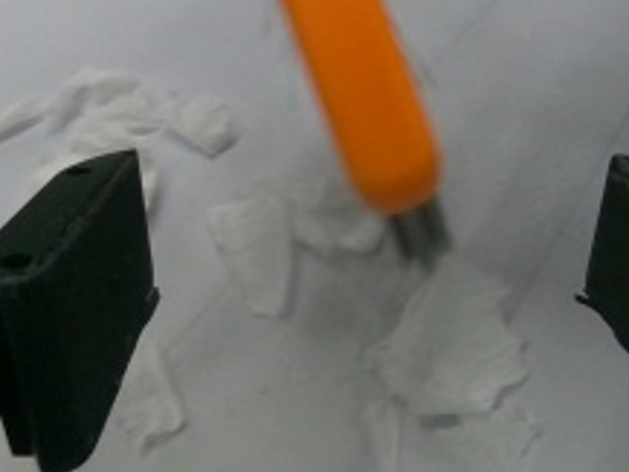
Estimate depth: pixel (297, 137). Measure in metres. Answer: 0.280 metres.
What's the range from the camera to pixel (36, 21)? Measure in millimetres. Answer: 335 millimetres.
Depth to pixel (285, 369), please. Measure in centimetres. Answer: 21.0 centimetres.
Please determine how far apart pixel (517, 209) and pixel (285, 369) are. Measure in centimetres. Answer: 11.5 centimetres.
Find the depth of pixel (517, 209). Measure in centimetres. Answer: 25.3 centimetres.
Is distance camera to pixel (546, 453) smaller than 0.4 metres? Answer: Yes.
